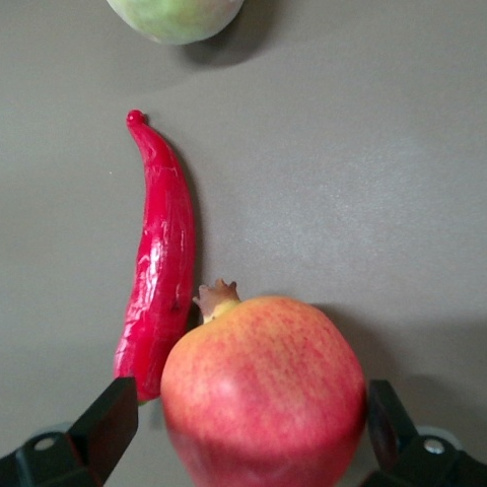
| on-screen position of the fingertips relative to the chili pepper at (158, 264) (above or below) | below |
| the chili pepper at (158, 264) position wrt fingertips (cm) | left: 5.0, then up: 4.6, then forward: 3.6 |
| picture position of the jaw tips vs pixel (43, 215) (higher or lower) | lower |
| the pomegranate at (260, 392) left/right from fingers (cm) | right: 0.3 |
